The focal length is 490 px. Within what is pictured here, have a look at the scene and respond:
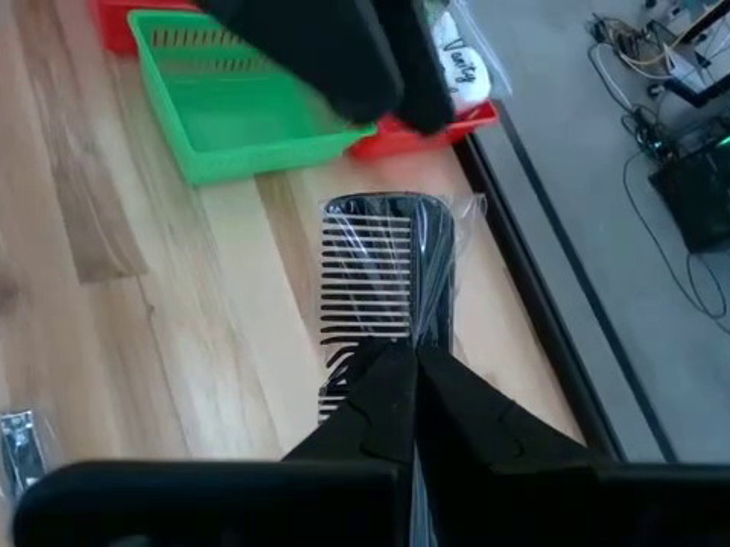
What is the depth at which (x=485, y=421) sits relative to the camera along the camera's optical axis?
6.8 cm

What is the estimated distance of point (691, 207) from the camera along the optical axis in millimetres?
2502

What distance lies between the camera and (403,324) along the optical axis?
11.1 centimetres

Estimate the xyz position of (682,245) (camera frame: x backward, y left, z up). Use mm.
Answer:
(-2513, -1628, 144)

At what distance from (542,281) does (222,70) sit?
342mm

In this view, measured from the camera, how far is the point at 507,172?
2.030m

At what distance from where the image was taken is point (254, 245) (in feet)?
1.183

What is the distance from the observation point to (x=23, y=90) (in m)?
0.321

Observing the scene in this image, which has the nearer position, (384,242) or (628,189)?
(384,242)

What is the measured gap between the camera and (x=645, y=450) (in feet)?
5.848

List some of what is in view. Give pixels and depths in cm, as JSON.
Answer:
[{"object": "comb", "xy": [382, 281], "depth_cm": 11.4}]

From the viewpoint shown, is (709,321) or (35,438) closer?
(35,438)

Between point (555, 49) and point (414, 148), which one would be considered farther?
point (555, 49)

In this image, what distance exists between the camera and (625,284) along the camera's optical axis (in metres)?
2.126

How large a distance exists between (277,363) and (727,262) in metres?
3.125

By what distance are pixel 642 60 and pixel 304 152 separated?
348.3cm

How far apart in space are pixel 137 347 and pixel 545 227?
1.928 metres

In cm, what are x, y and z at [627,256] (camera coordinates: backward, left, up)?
(-222.3, -118.8, 7.9)
